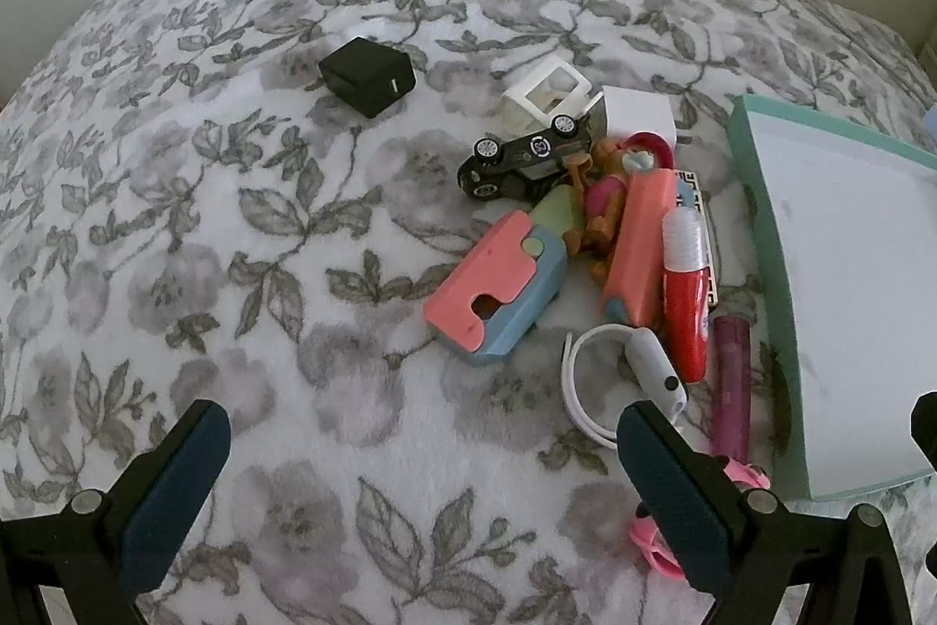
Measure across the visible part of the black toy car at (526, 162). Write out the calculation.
True span: about 3.3 cm
Endpoints: (519, 138), (538, 201)
Apparent span = sqrt((538 - 519)^2 + (201 - 138)^2) = 66 px
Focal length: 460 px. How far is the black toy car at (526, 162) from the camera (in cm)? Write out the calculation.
Distance = focal length * true span / apparent span = 460 * 3.3 / 66 = 23.0 cm
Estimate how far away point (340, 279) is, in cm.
23.1
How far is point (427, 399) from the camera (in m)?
0.198
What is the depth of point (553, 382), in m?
0.194
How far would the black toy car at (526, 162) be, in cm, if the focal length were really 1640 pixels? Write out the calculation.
Distance = focal length * true span / apparent span = 1640 * 3.3 / 66 = 82.0 cm
